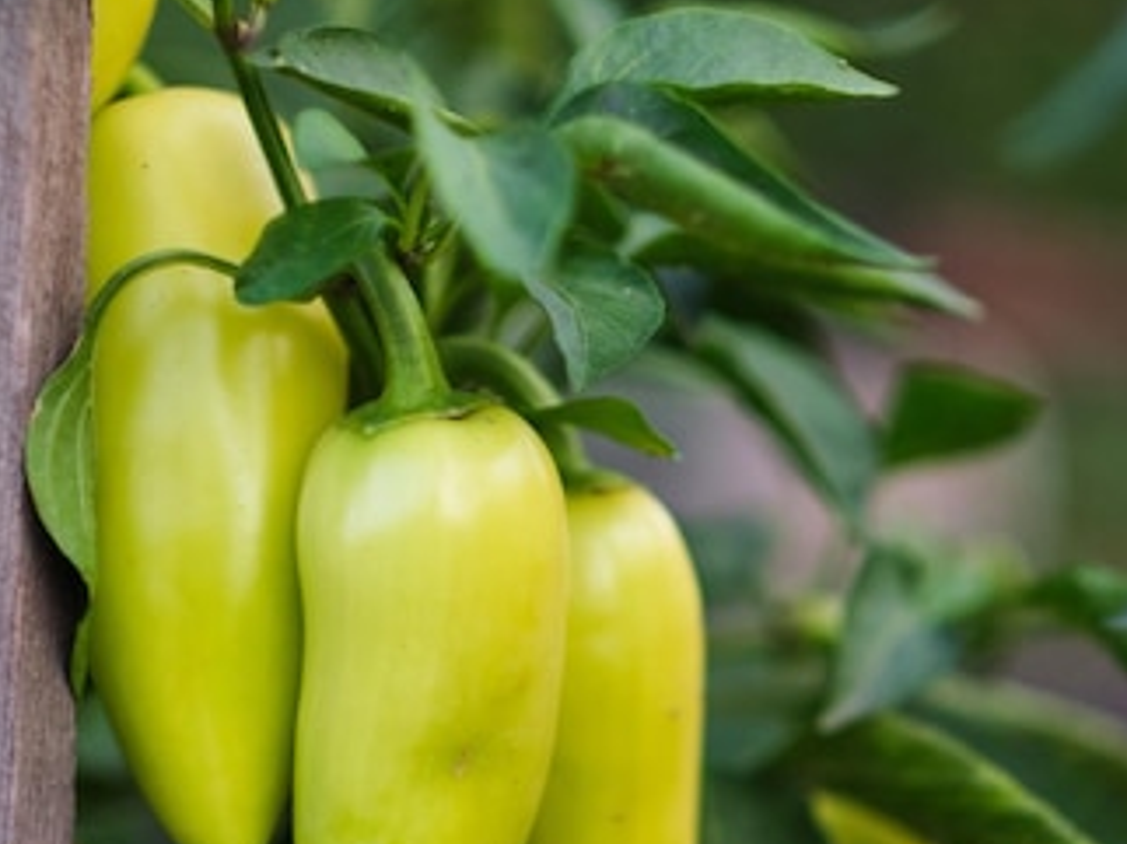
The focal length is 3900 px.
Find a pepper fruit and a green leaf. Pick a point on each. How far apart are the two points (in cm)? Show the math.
Pepper fruit: at (201, 474), depth ≈ 61.6 cm
Green leaf: at (736, 208), depth ≈ 62.2 cm
Gap in the image plane ≈ 9.5 cm
Depth gap = 62.2 − 61.6 = 0.6 cm
Total distance = √(gap in the image plane² + depth gap²) = √(9.5² + 0.6²) = 9.5 cm
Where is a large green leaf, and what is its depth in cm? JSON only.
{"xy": [715, 57], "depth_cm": 61.6}
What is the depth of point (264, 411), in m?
0.62
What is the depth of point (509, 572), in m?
0.60
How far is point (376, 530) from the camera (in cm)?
59.5
